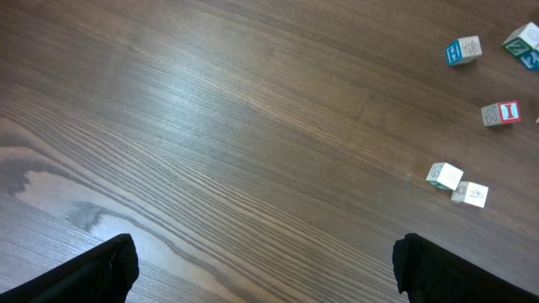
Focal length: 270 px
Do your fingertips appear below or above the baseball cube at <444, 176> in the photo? Below.
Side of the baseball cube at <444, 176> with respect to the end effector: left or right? Right.
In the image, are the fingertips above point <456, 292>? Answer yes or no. Yes.
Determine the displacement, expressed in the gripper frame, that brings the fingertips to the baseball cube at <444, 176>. Right by 24.6 centimeters; down by 12.7 centimeters; forward by 25.9 centimeters.
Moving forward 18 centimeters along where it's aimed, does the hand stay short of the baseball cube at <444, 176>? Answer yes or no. Yes.
